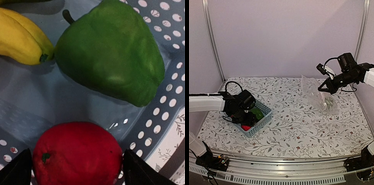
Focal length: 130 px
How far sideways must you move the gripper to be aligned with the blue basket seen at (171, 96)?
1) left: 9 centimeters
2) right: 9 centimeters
2) right: 9 centimeters
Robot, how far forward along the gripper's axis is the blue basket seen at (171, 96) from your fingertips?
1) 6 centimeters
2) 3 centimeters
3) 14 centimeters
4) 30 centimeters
2) 3 centimeters
